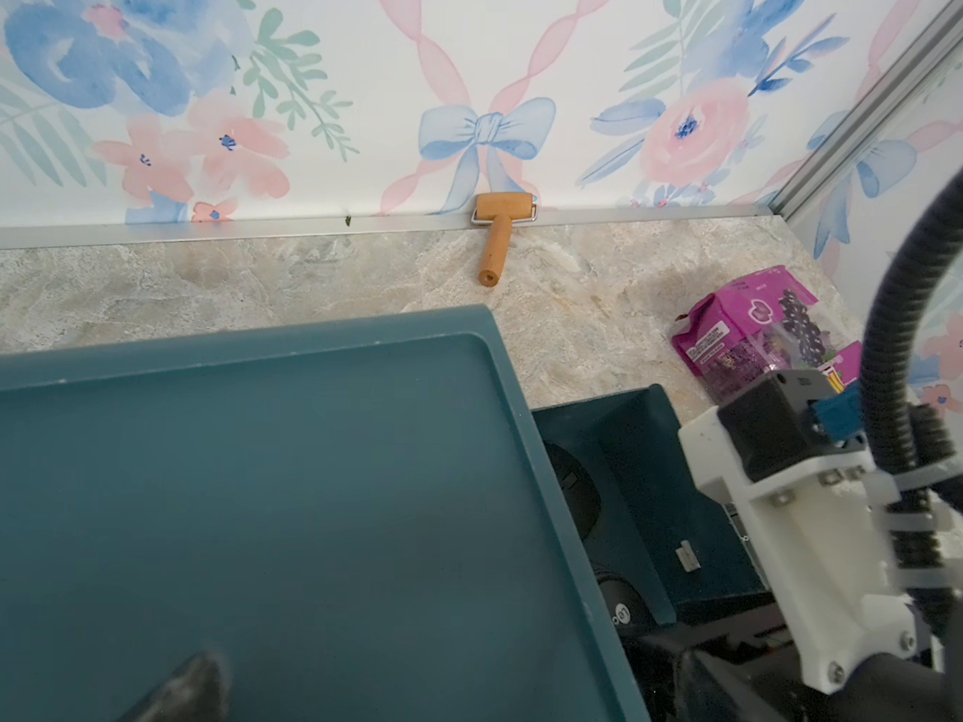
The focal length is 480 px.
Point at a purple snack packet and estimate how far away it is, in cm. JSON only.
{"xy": [758, 329], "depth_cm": 43.8}
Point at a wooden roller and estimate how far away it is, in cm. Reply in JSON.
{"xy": [502, 208], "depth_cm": 50.7}
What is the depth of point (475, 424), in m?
0.138
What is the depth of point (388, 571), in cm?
11.5
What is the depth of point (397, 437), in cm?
13.1
